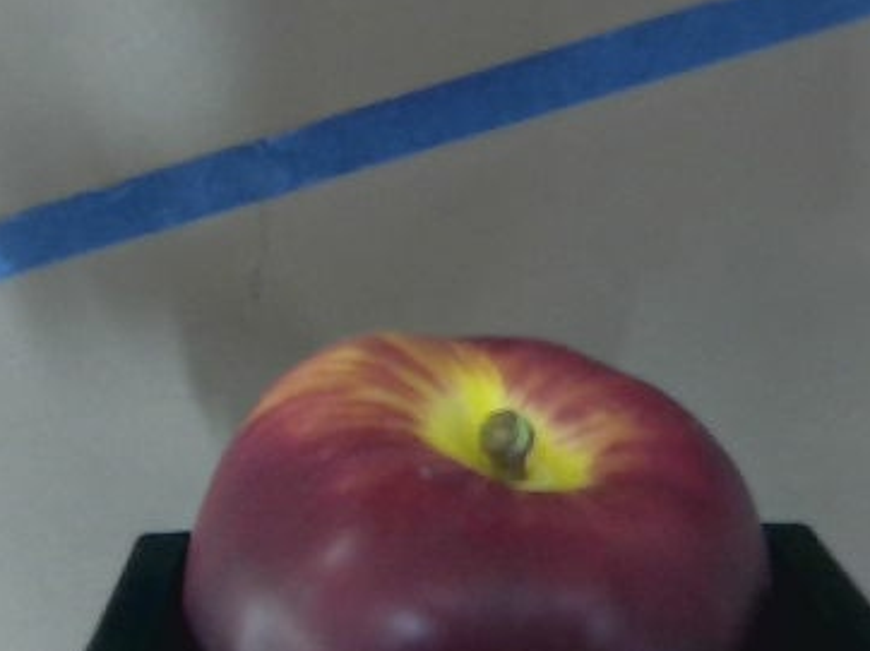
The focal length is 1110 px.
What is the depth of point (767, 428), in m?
0.22
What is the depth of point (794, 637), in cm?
13.2
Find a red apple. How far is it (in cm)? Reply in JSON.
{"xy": [479, 539], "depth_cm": 12.6}
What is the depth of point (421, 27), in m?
0.20
